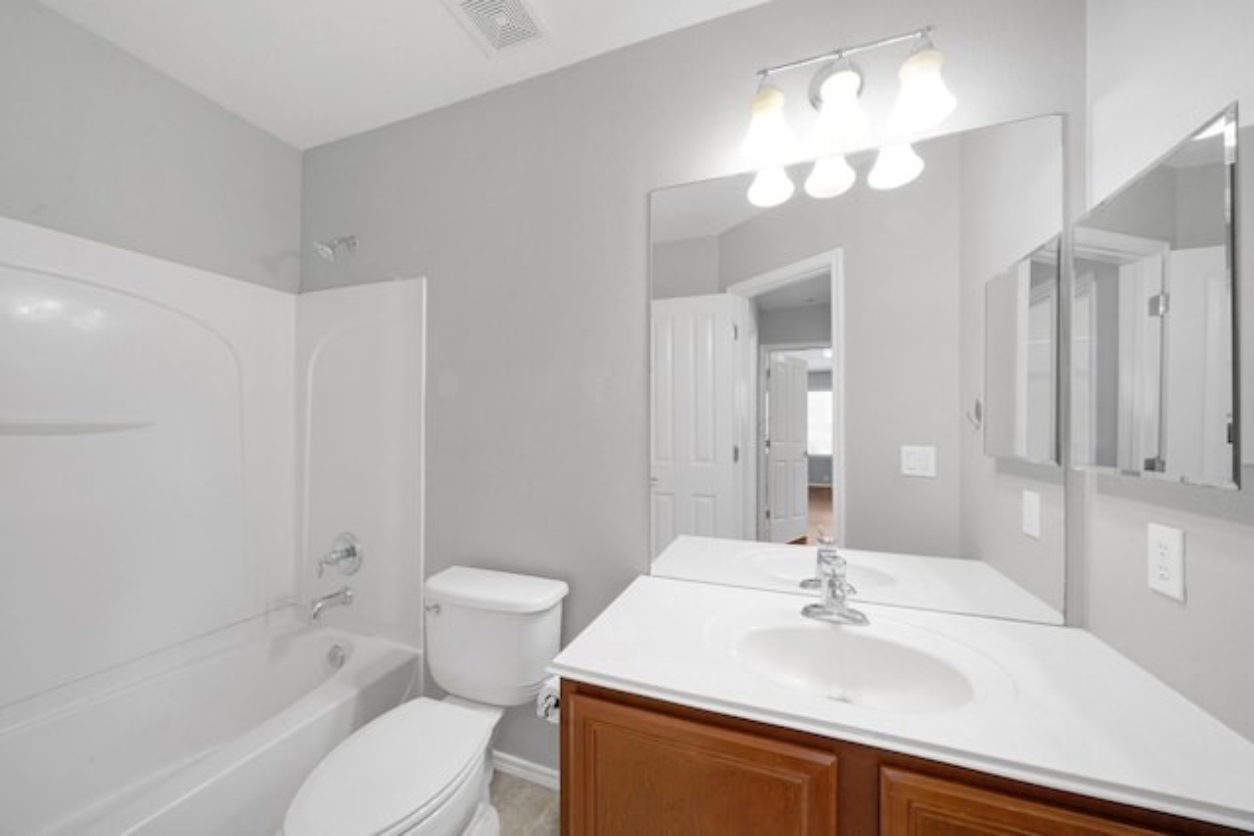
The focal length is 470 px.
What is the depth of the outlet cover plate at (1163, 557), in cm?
80.1
